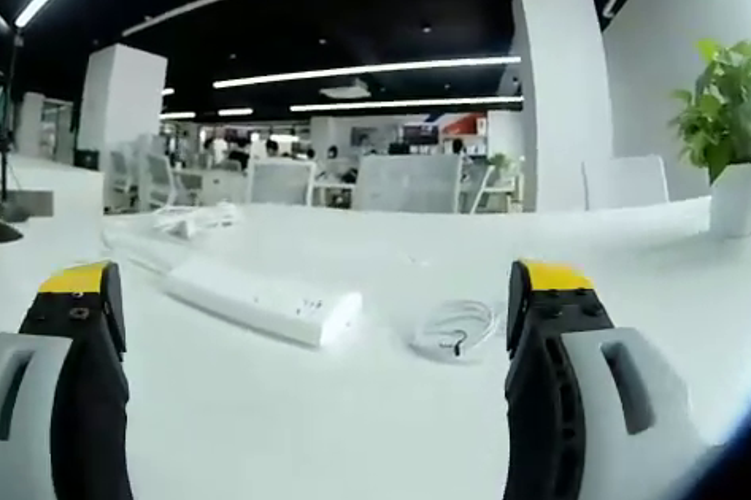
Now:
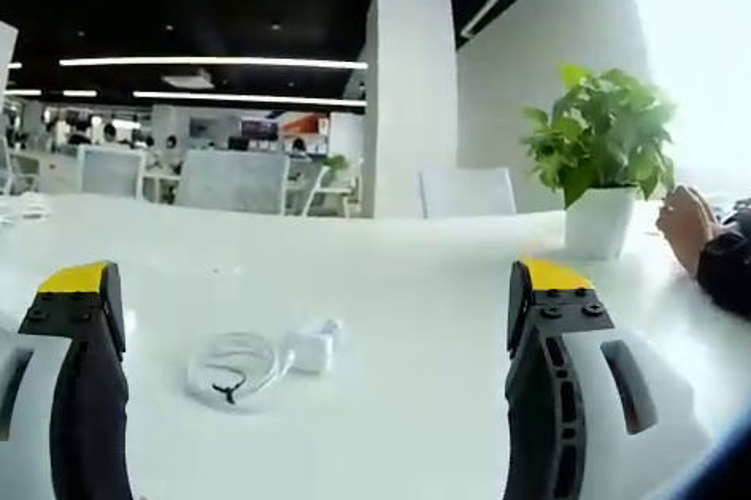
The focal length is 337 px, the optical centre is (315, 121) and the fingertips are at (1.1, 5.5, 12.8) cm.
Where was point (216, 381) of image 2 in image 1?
[439, 340]
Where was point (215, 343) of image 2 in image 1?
[437, 311]
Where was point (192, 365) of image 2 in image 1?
[419, 330]
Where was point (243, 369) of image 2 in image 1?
[463, 329]
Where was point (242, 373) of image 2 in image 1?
[463, 332]
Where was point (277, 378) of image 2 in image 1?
[490, 335]
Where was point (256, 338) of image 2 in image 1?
[476, 304]
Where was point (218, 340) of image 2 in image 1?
[441, 308]
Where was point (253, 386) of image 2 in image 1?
[473, 341]
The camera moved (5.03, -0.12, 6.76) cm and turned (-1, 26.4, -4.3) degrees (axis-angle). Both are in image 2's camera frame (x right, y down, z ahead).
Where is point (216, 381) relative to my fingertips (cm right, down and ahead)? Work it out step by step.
In image 1: (439, 340)
Lens distortion: too large to triangulate
Estimated depth ≈ 17.6 cm
Right of the camera ≈ -6.9 cm
Down from the camera ≈ 18.2 cm
From the fingertips = (right, down, depth) - fingertips = (-6.9, 18.2, 17.6) - (1.1, 5.5, 12.8) = (-8.0, 12.7, 4.8) cm
Between the fingers? no
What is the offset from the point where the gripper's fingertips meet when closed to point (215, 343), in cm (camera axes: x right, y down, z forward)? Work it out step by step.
In image 1: (437, 311)
Lens distortion: too large to triangulate
Estimated depth ≈ 21.8 cm
Right of the camera ≈ -8.0 cm
Down from the camera ≈ 17.8 cm
From the fingertips = (right, down, depth) - fingertips = (-8.0, 17.8, 21.8) - (1.1, 5.5, 12.8) = (-9.1, 12.3, 9.0) cm
Between the fingers? no
